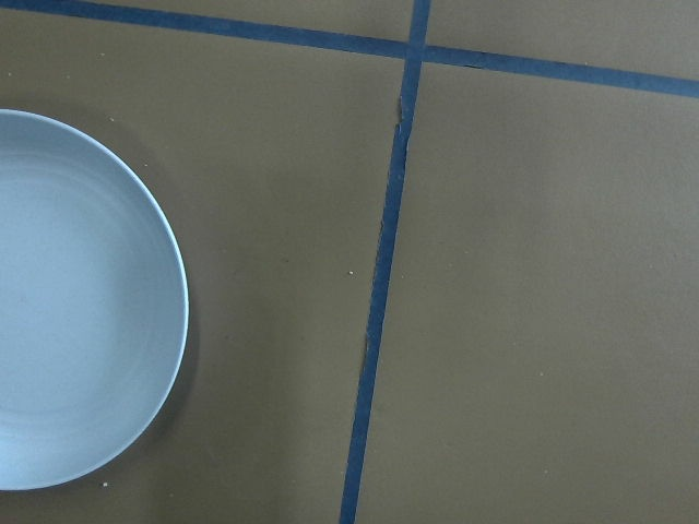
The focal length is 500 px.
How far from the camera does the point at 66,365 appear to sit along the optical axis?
315 millimetres

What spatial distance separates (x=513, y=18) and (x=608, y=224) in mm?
140

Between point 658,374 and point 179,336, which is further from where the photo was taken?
point 658,374

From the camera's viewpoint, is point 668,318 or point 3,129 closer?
point 3,129

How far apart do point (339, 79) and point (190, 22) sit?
0.097 meters

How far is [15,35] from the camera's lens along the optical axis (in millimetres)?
308

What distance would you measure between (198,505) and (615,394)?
280 mm

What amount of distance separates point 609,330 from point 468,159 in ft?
0.462

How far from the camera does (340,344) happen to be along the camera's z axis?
321mm

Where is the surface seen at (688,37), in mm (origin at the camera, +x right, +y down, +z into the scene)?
(207, -136, 306)

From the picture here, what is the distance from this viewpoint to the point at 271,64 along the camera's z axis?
30.8cm

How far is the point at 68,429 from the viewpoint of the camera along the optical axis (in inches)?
12.31

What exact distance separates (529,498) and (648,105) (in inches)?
10.23

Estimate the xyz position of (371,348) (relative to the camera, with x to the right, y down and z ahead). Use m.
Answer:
(0.014, 0.057, 0.321)

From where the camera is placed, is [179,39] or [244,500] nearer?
[179,39]

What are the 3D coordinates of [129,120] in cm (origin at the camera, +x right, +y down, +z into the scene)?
(-13.6, -8.6, 31.1)

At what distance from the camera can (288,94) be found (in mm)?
309

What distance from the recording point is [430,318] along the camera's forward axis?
12.57 inches

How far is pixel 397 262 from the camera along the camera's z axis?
31.7 centimetres

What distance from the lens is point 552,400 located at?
0.323 metres

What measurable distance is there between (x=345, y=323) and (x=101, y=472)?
0.614 feet
